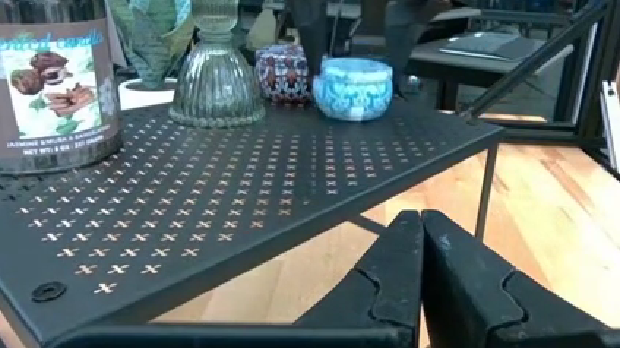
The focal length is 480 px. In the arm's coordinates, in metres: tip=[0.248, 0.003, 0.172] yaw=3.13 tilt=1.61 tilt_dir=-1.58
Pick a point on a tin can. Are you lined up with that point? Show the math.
Tin can: at (18, 63)
Going straight down, the gripper lands: below the picture
Error right in the picture ≈ -0.179 m
Error up in the picture ≈ 0.123 m
Picture right, in the arm's axes = (cos(yaw), sin(yaw)) = (cos(3.13), sin(3.13)) = (-1.000, 0.012)
Picture up, in the arm's axes = (-sin(yaw), cos(yaw)) = (-0.012, -1.000)
Move = error right * picture right + error up * picture up = -0.179 * (-1.000, 0.012) + 0.123 * (-0.012, -1.000) = (0.178, -0.125) m
Goal = tip + move = (0.248, 0.003) + (0.178, -0.125) = (0.426, -0.122) m
Distance to move = sqrt(0.178^2 + (-0.125)^2) = 0.218 m
Lined up (within 0.02 m)? 0.218 >= 0.02, so no
